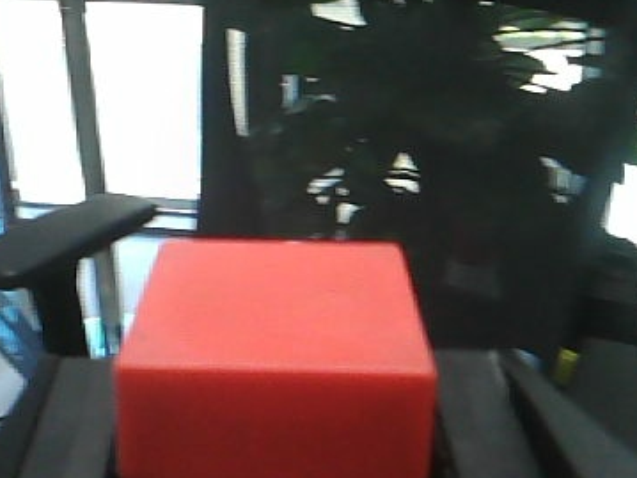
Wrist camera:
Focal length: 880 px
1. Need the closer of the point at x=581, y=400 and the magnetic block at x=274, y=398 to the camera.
The magnetic block at x=274, y=398 is closer.
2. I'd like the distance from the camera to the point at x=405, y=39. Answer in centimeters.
89.7 cm from the camera.
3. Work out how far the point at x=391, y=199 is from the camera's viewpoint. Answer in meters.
Its depth is about 0.932 m.
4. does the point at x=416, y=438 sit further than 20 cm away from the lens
No.
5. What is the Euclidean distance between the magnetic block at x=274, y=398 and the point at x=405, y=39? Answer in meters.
It comes to 0.845 m.
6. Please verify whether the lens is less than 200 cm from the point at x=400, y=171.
Yes.
